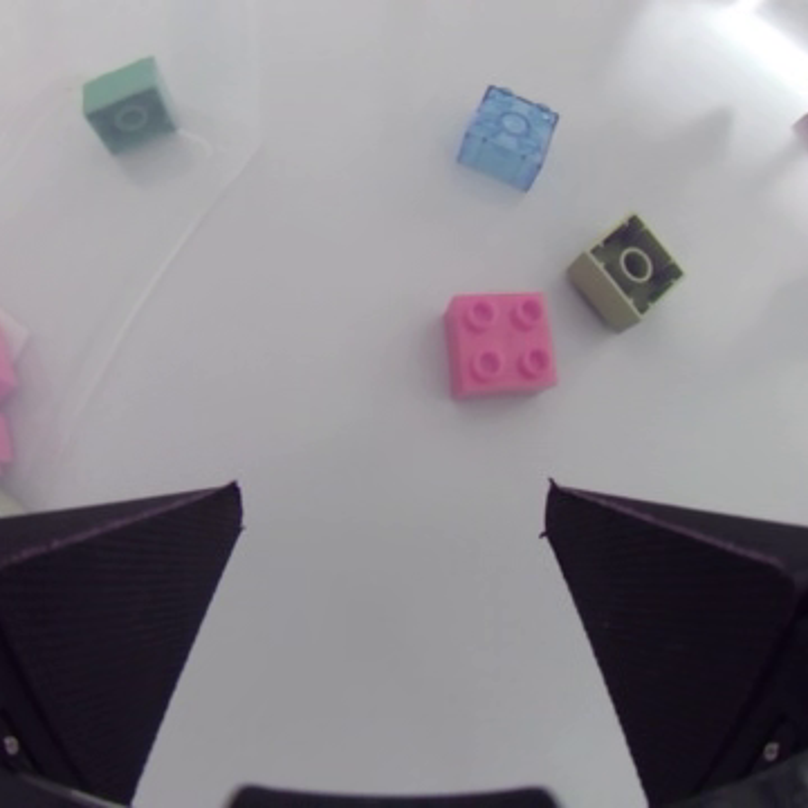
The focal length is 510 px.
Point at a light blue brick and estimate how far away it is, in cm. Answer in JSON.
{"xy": [508, 135], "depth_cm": 17.7}
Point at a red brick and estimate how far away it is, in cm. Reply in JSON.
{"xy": [501, 344], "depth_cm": 16.0}
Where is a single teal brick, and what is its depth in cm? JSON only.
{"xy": [126, 102], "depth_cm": 16.4}
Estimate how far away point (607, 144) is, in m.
0.20
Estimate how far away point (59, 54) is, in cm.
20.0
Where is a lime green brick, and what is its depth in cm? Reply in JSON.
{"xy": [625, 272], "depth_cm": 16.4}
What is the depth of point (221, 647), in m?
0.15
